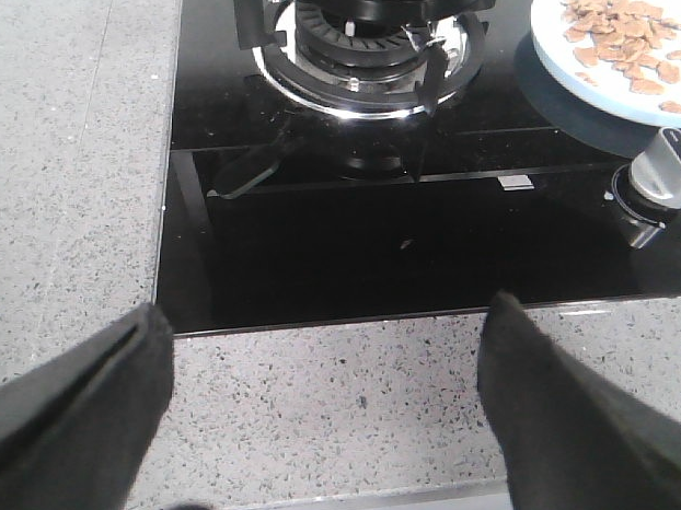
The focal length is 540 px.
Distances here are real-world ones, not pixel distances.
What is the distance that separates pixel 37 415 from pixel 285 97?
346 millimetres

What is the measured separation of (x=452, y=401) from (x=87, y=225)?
23.5cm

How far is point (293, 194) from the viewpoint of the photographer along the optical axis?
1.117 ft

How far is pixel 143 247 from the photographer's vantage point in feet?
1.048

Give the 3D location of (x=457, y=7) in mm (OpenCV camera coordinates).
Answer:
(71, -151, 322)

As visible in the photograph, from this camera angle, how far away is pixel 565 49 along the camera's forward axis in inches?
16.27

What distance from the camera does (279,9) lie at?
40.2cm

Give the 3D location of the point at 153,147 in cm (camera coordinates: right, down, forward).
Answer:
(-12.7, -7.3, 36.3)

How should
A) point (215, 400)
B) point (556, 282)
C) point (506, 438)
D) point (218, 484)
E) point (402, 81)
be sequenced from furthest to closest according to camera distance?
1. point (402, 81)
2. point (556, 282)
3. point (215, 400)
4. point (218, 484)
5. point (506, 438)

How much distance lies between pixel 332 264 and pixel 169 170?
0.420 ft

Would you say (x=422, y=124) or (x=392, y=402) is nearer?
(x=392, y=402)

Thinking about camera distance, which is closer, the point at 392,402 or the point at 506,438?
the point at 506,438

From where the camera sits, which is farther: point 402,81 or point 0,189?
point 402,81

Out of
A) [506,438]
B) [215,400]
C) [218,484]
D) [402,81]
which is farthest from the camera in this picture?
[402,81]

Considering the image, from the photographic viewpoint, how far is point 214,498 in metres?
0.249

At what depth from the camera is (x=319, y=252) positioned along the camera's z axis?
318 mm

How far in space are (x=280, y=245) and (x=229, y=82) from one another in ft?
0.501

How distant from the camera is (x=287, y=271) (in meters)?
0.310

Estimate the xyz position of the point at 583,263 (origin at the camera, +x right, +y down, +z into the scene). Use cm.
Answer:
(14.3, 0.5, 32.0)

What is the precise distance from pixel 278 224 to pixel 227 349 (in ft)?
0.272

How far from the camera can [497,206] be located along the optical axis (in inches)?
13.40

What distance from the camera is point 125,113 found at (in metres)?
0.379

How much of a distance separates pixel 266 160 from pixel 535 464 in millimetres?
293
